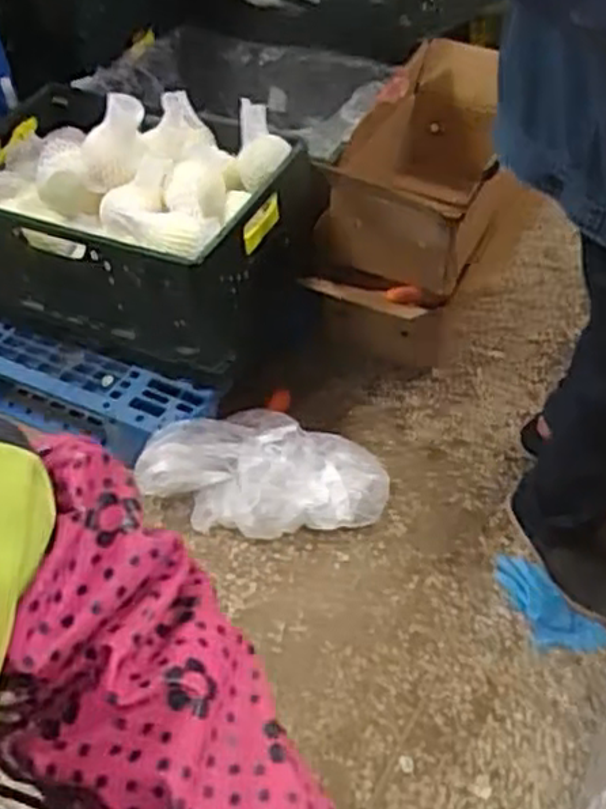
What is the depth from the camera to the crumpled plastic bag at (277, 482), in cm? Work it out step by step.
Opposite edges: (134, 474), (388, 474)
True size across the view ≈ 44.4 cm
Apparent size = 388 − 134 = 254 px
Focal length ≈ 910 px
Depth = focal length × true size ÷ apparent size = 910 × 44.4 ÷ 254 = 159.1 cm
